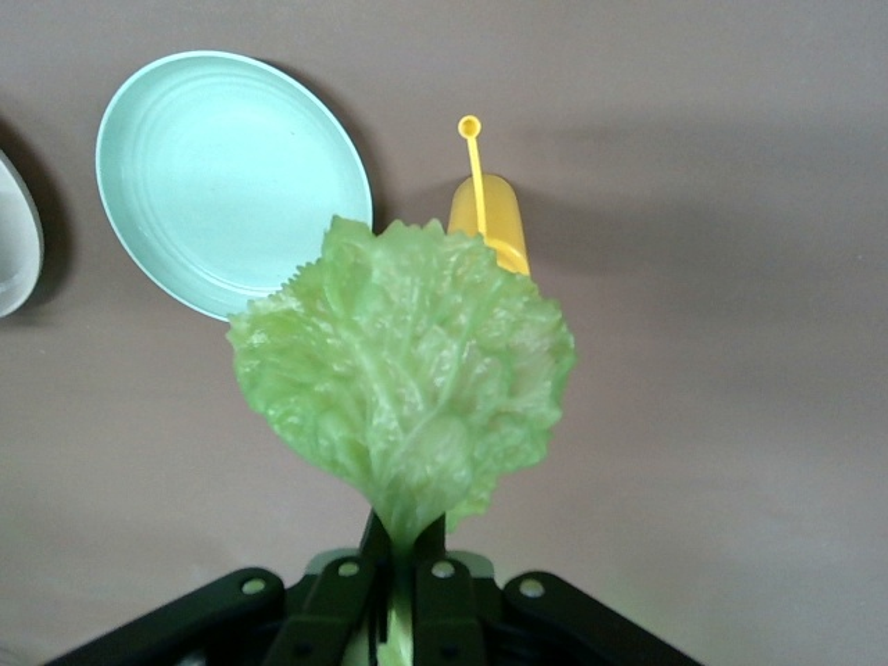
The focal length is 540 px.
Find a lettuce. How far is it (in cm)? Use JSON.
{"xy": [408, 364], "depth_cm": 13.7}
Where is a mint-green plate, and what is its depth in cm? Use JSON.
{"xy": [226, 169], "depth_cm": 39.3}
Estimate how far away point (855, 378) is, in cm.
45.7
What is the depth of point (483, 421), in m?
0.140
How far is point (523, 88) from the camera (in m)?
0.359
